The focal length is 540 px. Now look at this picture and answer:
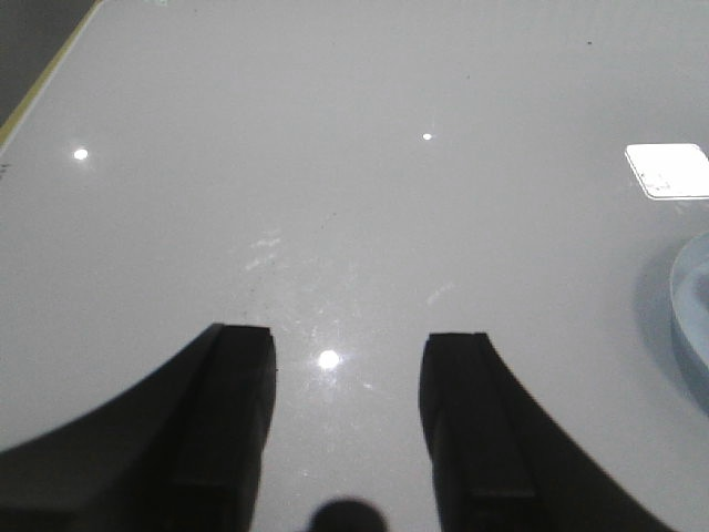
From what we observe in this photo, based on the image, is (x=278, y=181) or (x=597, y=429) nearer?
(x=597, y=429)

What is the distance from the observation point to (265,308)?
392 millimetres

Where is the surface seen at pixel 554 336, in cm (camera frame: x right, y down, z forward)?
(13.5, 6.4, 37.0)

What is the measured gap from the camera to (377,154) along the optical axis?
1.680 ft

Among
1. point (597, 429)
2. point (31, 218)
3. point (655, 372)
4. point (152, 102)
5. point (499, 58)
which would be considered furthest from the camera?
point (499, 58)

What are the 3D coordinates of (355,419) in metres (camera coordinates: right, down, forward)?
(0.000, 0.109, 0.333)

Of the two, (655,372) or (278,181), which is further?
(278,181)

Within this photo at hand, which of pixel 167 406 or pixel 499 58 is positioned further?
pixel 499 58

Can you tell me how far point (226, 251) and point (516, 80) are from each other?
36.9 centimetres

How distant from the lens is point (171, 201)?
1.553 ft

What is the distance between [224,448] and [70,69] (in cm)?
67.3

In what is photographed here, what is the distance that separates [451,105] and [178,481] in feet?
1.746

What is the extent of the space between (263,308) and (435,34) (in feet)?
1.445

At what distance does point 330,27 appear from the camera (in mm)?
688

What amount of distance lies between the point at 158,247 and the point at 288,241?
4.08 inches

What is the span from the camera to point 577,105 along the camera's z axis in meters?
0.557

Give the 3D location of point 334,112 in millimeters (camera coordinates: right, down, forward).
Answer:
(-22, -133, 561)

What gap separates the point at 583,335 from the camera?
1.215ft

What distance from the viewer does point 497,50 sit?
2.097ft

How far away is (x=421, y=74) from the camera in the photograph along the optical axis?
23.91 inches

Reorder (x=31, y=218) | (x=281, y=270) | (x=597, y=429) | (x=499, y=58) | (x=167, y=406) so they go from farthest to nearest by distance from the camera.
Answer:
(x=499, y=58), (x=31, y=218), (x=281, y=270), (x=597, y=429), (x=167, y=406)

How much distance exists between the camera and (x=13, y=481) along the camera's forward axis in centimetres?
6.3

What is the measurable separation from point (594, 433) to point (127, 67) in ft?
1.964
